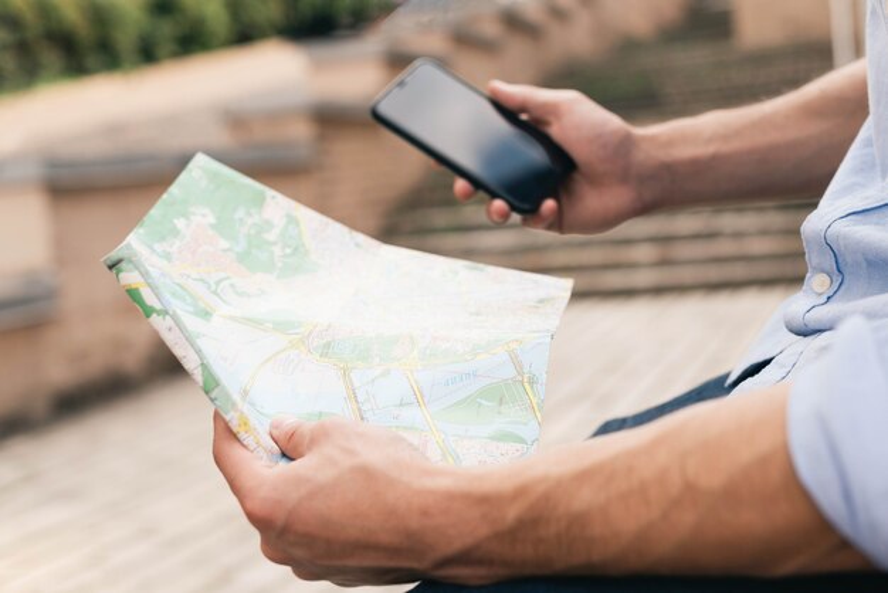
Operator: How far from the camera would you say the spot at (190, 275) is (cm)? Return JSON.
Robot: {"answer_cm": 79.7}
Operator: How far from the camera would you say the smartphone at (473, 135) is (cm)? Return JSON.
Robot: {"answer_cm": 109.9}
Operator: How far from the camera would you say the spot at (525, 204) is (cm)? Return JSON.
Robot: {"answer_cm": 107.8}
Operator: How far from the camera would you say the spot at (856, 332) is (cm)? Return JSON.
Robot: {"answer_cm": 67.1}
